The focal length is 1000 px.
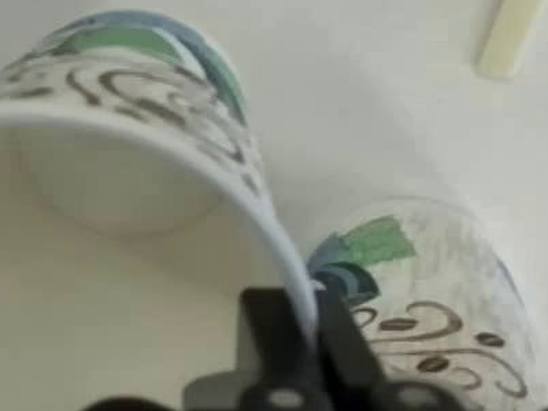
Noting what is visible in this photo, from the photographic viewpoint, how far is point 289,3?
28.0 cm

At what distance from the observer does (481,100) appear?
29.0 cm

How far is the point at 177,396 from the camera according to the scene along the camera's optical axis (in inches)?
7.97

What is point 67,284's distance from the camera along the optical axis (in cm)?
22.5

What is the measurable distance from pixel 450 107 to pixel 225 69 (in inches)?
2.50

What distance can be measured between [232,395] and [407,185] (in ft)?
0.550

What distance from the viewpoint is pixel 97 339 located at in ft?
0.708

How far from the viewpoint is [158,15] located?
10.83 inches

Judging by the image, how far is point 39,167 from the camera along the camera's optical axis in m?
0.236

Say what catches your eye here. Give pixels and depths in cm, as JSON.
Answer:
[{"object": "similar scroll-printed white cup", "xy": [437, 313], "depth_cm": 24.3}]

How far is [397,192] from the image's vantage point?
1.009 feet

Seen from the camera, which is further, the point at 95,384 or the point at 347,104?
the point at 347,104

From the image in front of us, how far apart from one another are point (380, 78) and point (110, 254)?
0.320ft

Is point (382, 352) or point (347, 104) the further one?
point (347, 104)

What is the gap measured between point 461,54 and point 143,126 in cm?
15.4

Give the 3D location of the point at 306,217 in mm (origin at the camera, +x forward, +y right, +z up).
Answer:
(315, 9, -4)

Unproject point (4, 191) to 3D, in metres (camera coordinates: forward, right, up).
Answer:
(0.228, -0.063, 0.003)
